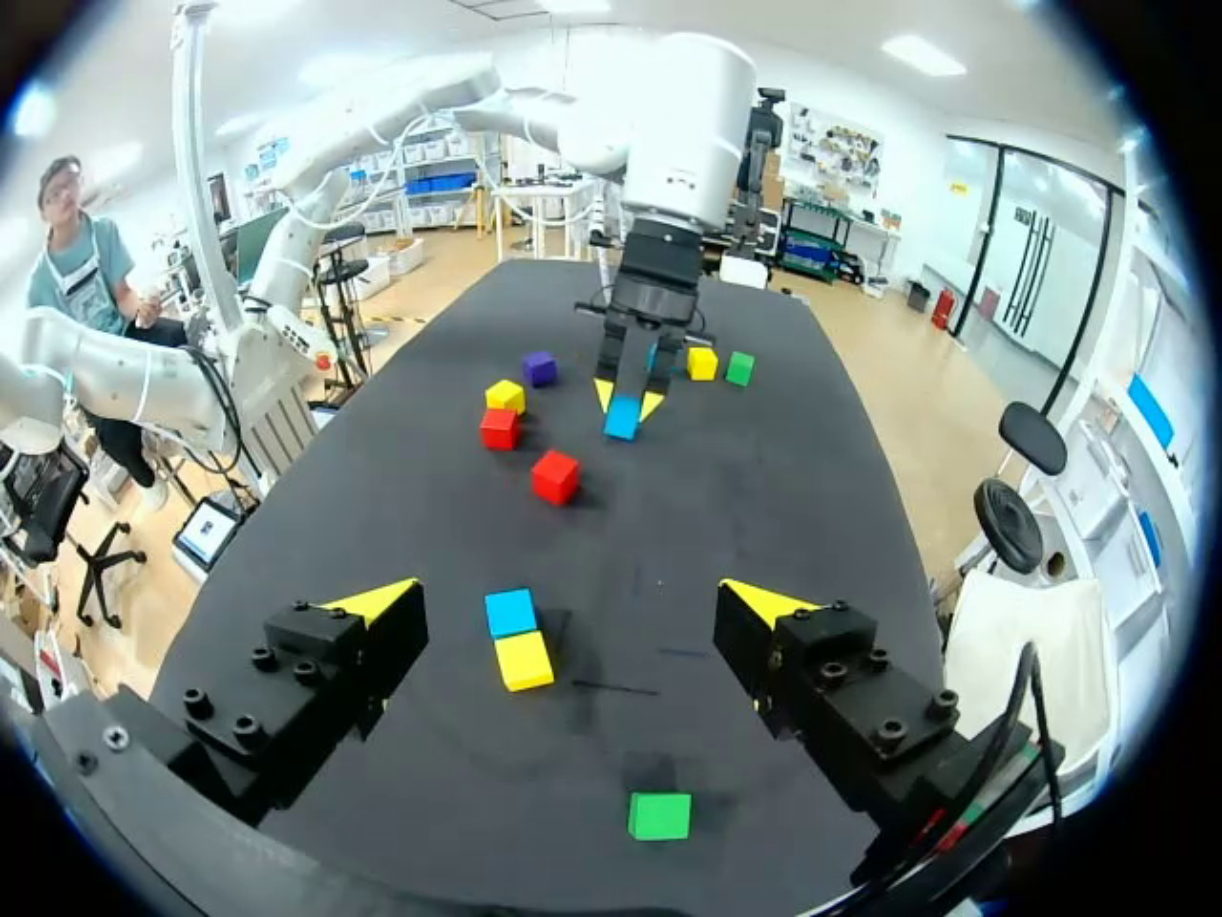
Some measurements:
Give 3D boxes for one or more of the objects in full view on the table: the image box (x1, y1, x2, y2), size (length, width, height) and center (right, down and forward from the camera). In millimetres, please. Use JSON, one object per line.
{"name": "red cube", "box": [533, 451, 580, 506], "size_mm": [32, 32, 30], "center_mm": [-46, 21, 346]}
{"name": "red cube", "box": [479, 409, 521, 451], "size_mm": [36, 22, 29], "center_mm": [-107, -24, 385]}

